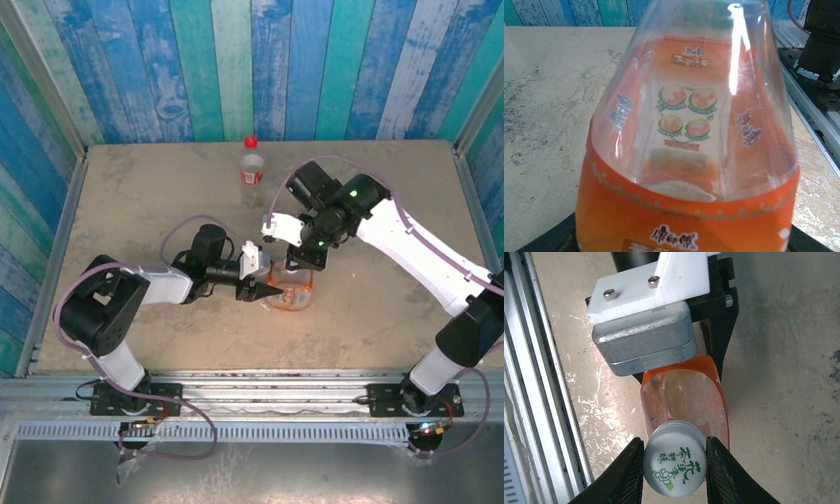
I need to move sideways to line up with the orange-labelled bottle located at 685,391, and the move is 0.8 centimetres to the right.
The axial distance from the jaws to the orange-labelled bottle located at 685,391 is 6.3 centimetres.
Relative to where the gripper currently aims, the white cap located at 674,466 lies 0.0 centimetres to the left and 0.6 centimetres down.
